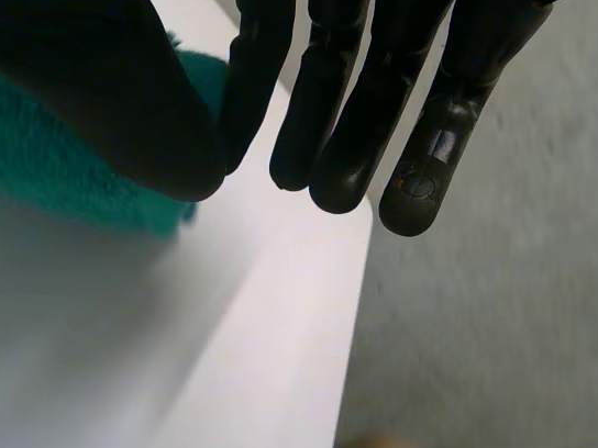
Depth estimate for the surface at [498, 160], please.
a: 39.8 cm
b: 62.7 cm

b

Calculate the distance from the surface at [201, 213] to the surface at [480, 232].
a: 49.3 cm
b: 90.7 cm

a

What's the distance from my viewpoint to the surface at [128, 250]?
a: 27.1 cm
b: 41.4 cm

a

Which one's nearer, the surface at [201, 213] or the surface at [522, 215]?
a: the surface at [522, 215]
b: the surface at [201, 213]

b

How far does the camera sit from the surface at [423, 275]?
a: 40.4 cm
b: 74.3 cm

b

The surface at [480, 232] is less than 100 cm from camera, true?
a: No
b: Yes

b

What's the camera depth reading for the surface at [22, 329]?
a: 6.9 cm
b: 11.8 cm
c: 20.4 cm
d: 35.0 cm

c

